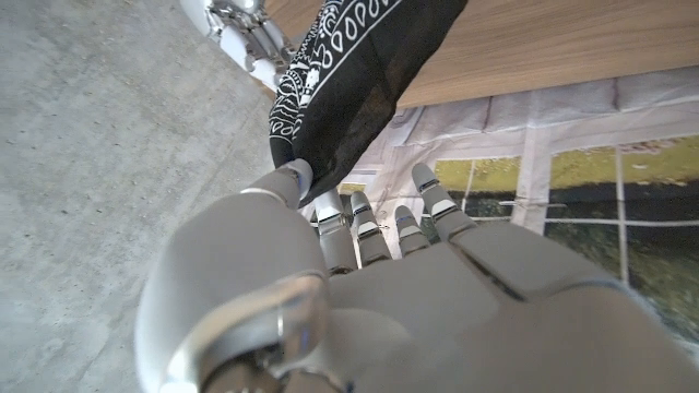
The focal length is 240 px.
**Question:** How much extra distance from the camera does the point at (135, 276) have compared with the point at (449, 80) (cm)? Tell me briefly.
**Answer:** About 13.5 cm.

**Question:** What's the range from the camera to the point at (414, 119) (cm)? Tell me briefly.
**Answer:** About 65.2 cm.

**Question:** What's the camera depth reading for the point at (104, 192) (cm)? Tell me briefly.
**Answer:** It's roughly 60.7 cm from the lens.

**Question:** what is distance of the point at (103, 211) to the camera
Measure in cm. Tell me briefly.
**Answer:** The depth is 60.9 cm.

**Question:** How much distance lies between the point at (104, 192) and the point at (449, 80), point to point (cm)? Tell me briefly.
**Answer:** Looks like 86.4 cm.

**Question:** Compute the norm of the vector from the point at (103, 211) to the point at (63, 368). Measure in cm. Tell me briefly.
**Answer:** Roughly 35.5 cm in a straight line.

